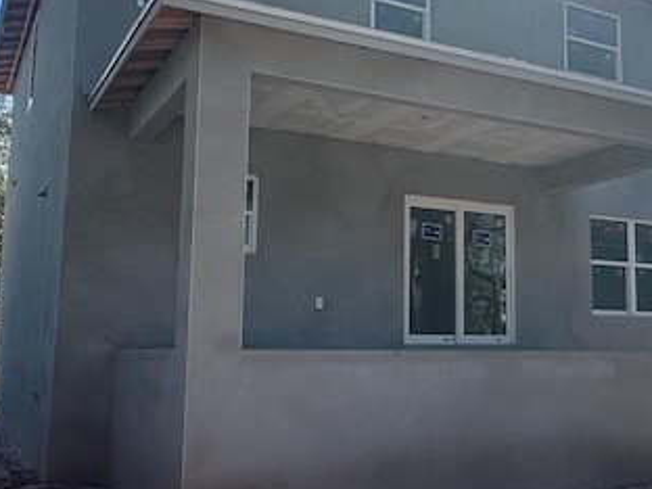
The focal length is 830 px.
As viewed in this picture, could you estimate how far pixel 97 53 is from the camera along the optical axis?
958 cm

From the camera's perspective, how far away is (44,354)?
9.75 metres

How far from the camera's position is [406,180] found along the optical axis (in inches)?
408

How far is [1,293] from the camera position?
1725 centimetres

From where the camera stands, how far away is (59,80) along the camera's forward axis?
10289 millimetres

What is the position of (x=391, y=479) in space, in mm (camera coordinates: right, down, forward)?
(587, 2044, 7263)

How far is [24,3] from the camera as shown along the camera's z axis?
13.7 meters

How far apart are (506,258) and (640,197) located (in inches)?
110

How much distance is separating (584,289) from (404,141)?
12.1 ft

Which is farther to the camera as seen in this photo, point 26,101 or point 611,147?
point 26,101

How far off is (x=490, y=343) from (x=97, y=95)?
5633mm

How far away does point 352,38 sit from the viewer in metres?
7.22

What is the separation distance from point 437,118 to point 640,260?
17.3ft

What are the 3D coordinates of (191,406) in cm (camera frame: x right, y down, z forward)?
(-98, 121, 650)

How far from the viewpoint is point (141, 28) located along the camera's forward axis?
281 inches

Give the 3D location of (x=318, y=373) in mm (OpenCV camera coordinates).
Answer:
(-41, 1067, 7027)

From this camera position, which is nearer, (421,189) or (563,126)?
(563,126)

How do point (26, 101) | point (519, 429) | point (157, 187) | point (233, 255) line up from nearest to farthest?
point (233, 255), point (519, 429), point (157, 187), point (26, 101)

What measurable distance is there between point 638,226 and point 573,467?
5.31 meters

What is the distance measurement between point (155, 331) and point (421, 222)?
11.4 feet

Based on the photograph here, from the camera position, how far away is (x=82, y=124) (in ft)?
30.5

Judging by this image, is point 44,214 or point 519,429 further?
point 44,214

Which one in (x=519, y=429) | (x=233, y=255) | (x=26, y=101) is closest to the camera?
(x=233, y=255)
